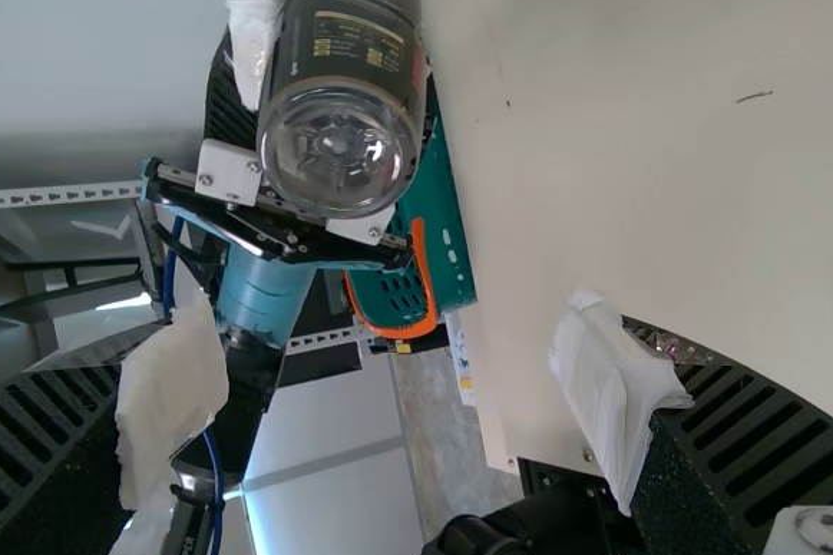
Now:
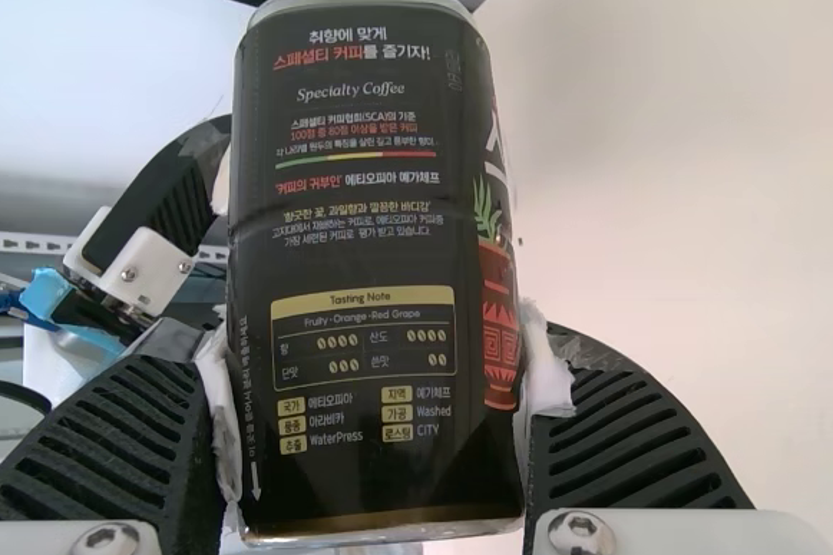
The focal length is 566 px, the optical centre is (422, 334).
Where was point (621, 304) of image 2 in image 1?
[586, 137]
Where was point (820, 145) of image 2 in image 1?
out of view
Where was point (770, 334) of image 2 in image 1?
[684, 132]
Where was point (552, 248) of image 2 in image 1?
[533, 105]
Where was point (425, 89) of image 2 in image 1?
out of view
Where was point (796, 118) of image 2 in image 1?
out of view
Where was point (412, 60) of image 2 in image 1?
out of view
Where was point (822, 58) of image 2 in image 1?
out of view
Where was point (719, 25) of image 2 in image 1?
out of view
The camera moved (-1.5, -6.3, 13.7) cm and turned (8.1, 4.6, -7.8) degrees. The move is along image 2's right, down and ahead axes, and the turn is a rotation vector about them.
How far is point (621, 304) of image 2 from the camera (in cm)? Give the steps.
Same point in image 1: (586, 137)
Lens distortion: small
Without the rotation = (586, 137) rotated by (-8.1, -4.6, 7.8) degrees = (551, 245)
Shift in x = 551 − 621 = -70 px
Pixels from centre = 551 − 422 = 129 px
Depth = (focal length × move right − pixels from centre × move ahead) ÷ shift = (566 × (-1.5) − 129 × 13.7) ÷ (-70) = (-849 − 1767.3) ÷ (-70) = -2616.3 ÷ (-70) = 37.4 cm
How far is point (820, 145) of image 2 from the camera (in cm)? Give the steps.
Same point in image 1: out of view, so can't triangulate
Depth ≈ 27.1 cm
